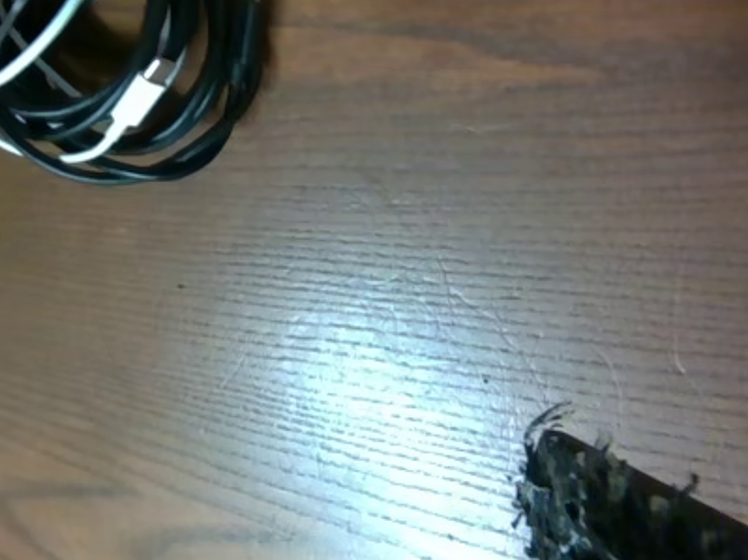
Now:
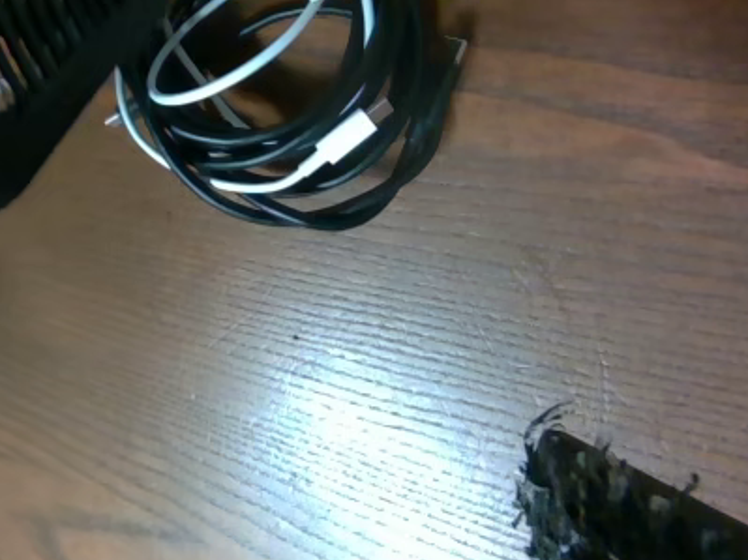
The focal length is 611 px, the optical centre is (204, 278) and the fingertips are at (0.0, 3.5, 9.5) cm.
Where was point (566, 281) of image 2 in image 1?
[401, 196]
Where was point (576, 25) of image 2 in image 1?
out of view
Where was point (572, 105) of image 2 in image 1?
[378, 26]
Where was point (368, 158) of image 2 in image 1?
[193, 105]
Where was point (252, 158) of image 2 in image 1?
[82, 119]
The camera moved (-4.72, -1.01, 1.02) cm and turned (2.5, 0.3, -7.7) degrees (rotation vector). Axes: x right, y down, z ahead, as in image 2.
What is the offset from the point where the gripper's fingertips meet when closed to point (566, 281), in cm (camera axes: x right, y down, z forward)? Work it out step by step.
Same point in image 1: (401, 196)
Lens distortion: small
Corrected for the turn = (401, 196) rotated by (-2.5, -0.3, 7.7) degrees = (404, 250)
Shift in x = 404 - 566 = -162 px
Pixels from centre = 404 - 204 = 200 px
Depth = (focal length × move right - pixels from centre × move ahead) / shift = (611 × (-4.72) - 200 × 1.02) / (-162) = (-2883.92 - 204) / (-162) = -3087.92 / (-162) = 19.1 cm
Right of the camera = (x - centre x) × depth / focal length = (566 - 204) × 19.1 / 611 = 11.3 cm
Down from the camera = (y - centre y) × depth / focal length = (281 - 278) × 19.1 / 611 = 0.1 cm
From the fingertips = (right, down, depth) - fingertips = (11.3, 0.1, 19.1) - (0.0, 3.5, 9.5) = (11.3, -3.4, 9.6) cm
Between the fingers? no
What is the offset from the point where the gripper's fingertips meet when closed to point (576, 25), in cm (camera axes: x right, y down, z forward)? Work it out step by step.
Same point in image 1: out of view, so can't triangulate
Depth by eye ≈ 17.4 cm
Right of the camera = (x - centre x) × depth / focal length = (576 - 204) × 17.4 / 611 = 10.6 cm
Down from the camera = (y - centre y) × depth / focal length = (25 - 278) × 17.4 / 611 = -7.2 cm
From the fingertips = (right, down, depth) - fingertips = (10.6, -7.2, 17.4) - (0.0, 3.5, 9.5) = (10.6, -10.7, 7.9) cm
Between the fingers? no
